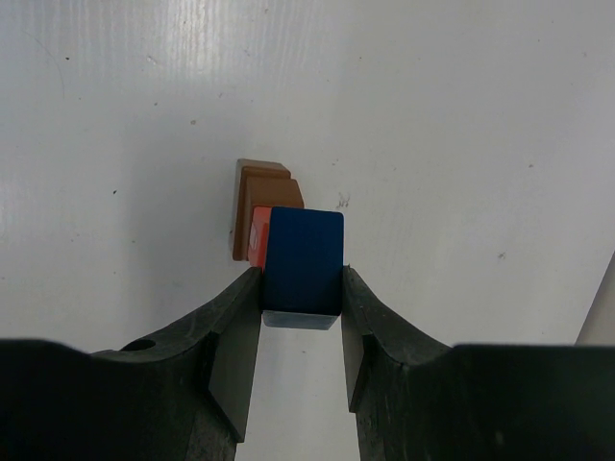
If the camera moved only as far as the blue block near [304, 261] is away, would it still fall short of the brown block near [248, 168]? yes
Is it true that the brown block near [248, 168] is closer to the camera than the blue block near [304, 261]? no
